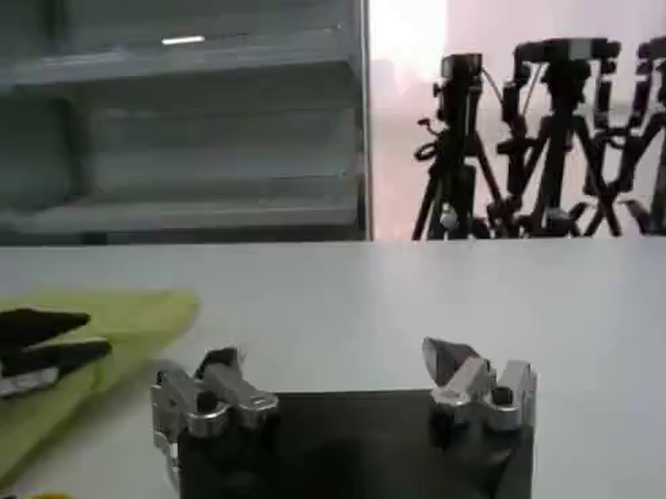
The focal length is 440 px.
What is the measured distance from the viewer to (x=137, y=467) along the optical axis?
0.757 ft

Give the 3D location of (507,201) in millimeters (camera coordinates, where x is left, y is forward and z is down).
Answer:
(-467, 1185, -128)

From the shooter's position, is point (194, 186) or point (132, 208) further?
point (194, 186)

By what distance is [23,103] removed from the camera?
1.254 meters

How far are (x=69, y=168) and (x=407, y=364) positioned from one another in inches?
56.07

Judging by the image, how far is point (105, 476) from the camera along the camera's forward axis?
22.3 cm

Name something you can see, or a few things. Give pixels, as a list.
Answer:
- garment (128, 326)

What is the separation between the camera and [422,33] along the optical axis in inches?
54.88

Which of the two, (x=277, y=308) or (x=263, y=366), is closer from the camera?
(x=263, y=366)

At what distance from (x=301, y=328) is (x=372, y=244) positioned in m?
0.245

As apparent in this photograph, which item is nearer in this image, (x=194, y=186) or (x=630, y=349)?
(x=630, y=349)

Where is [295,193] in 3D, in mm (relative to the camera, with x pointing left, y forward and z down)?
(100, 1171, -148)

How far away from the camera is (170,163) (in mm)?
1376

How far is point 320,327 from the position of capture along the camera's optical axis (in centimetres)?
37.4

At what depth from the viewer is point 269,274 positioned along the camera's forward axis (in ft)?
1.577

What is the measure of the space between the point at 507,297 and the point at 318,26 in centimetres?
110.4

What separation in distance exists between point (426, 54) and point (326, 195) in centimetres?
61.7

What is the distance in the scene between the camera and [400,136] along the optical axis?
133.7 cm
